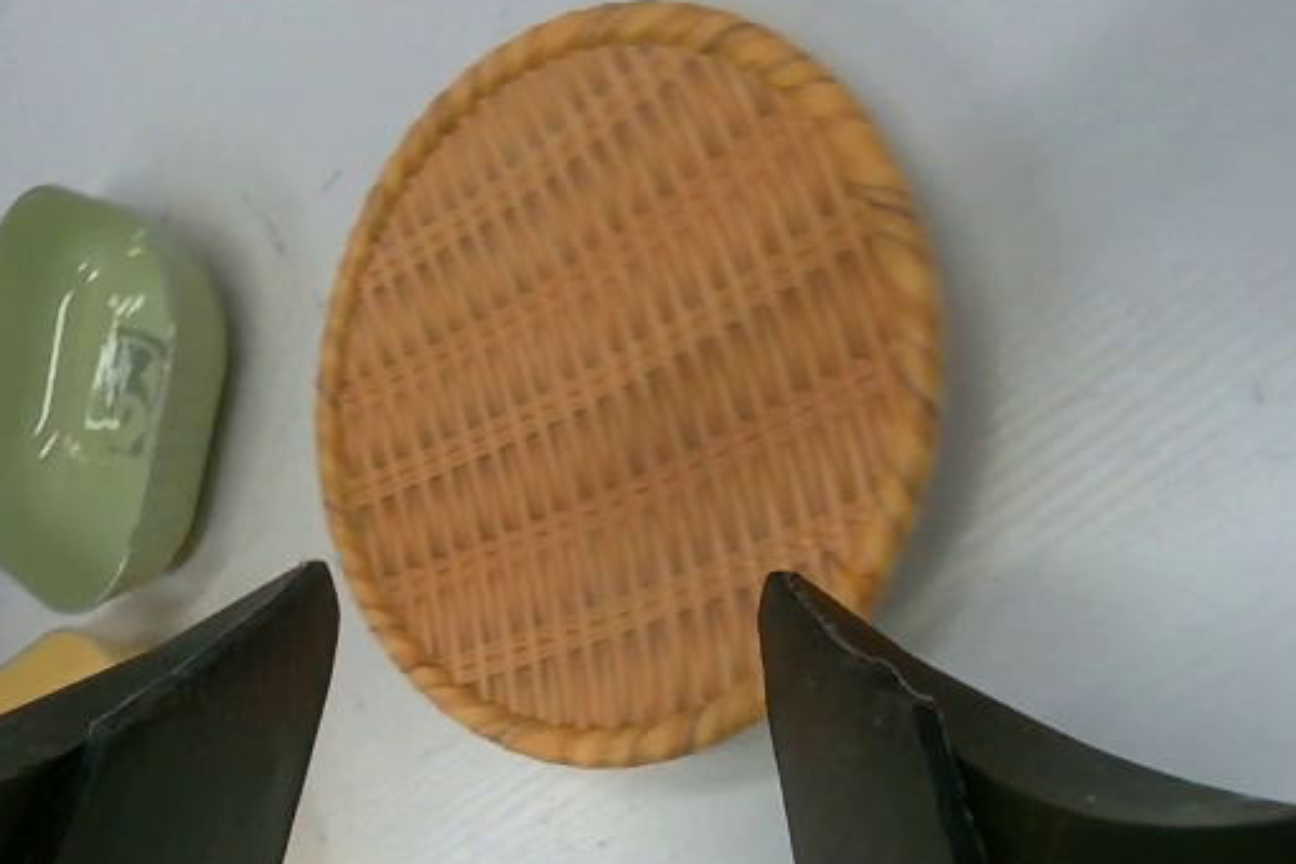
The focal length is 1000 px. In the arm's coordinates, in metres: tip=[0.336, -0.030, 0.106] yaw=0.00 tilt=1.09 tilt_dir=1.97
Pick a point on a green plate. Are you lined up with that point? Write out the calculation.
Green plate: pixel (92, 379)
Where the gripper would land if it went straight down: (807, 584)
Error right in the image ≈ -0.305 m
Error up in the image ≈ 0.076 m
Image right, in the arm's axes = (cos(yaw), sin(yaw)) = (cos(0.00), sin(0.00)) = (1.000, 0.000)
Image up, in the arm's axes = (-sin(yaw), cos(yaw)) = (0.000, 1.000)
Move = error right * image right + error up * image up = -0.305 * (1.000, 0.000) + 0.076 * (0.000, 1.000) = (-0.305, 0.076) m
New position = tip + move = (0.336, -0.030) + (-0.305, 0.076) = (0.031, 0.046) m
Distance to move = sqrt((-0.305)^2 + 0.076^2) = 0.314 m
Lined up (within 0.02 m)? 0.314 >= 0.02, so no
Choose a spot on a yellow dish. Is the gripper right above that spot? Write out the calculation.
Yellow dish: pixel (59, 659)
Where the gripper would land if it went straight down: (807, 584)
Error right in the image ≈ -0.275 m
Error up in the image ≈ -0.033 m
Image right, in the arm's axes = (cos(yaw), sin(yaw)) = (cos(0.00), sin(0.00)) = (1.000, 0.000)
Image up, in the arm's axes = (-sin(yaw), cos(yaw)) = (0.000, 1.000)
Move = error right * image right + error up * image up = -0.275 * (1.000, 0.000) + (-0.033) * (0.000, 1.000) = (-0.275, -0.033) m
New position = tip + move = (0.336, -0.030) + (-0.275, -0.033) = (0.061, -0.063) m
Distance to move = sqrt((-0.275)^2 + (-0.033)^2) = 0.277 m
Lined up (within 0.02 m)? 0.277 >= 0.02, so no
